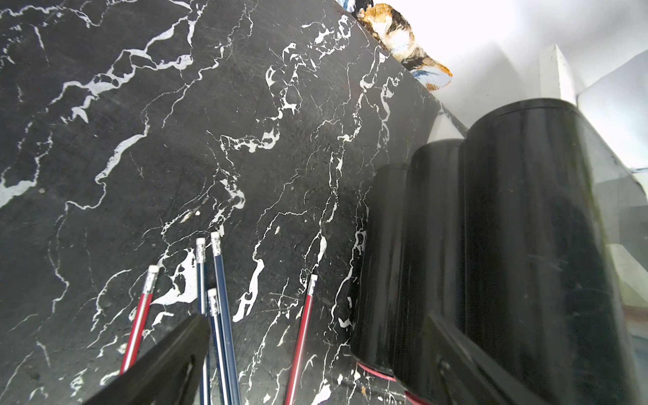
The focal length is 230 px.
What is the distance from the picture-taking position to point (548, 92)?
0.801 feet

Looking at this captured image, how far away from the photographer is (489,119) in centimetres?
16.9

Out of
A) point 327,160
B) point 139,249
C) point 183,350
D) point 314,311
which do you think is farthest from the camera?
point 327,160

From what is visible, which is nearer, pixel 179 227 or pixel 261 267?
pixel 179 227

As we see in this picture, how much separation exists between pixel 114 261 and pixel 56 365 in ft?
0.205

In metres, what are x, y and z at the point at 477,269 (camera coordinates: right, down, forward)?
(0.105, 0.044, 0.149)

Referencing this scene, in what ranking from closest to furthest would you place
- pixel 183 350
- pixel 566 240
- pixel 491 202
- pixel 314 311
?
pixel 183 350 → pixel 566 240 → pixel 491 202 → pixel 314 311

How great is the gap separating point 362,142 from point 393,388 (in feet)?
0.916

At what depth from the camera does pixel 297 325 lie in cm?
21.9

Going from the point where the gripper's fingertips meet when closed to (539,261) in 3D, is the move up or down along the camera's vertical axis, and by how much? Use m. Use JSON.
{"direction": "up", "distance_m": 0.018}

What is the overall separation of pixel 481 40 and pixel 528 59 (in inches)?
3.09

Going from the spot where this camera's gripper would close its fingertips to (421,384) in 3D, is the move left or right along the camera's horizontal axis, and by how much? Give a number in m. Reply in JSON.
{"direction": "right", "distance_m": 0.068}

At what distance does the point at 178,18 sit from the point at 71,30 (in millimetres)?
86

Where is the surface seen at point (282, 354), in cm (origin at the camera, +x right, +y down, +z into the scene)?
(-3.1, 13.4, 20.7)

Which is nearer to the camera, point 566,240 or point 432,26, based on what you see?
point 566,240

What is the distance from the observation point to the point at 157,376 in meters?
0.066

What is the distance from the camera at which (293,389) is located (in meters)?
0.200

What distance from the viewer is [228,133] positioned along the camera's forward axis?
8.96 inches

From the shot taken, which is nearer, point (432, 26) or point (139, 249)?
point (139, 249)

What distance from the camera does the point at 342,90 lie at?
0.316 m

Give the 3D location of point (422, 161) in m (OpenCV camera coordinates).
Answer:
(0.100, -0.033, 0.215)

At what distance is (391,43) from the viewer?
40.7 centimetres

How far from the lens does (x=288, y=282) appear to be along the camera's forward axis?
22.3cm

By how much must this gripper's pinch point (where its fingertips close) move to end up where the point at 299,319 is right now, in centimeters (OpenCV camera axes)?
(-1.7, 6.1, 12.6)

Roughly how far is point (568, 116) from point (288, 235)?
22.7 cm

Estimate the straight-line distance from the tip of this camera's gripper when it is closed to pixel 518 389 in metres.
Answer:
0.064

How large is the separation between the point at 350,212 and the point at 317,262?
0.071m
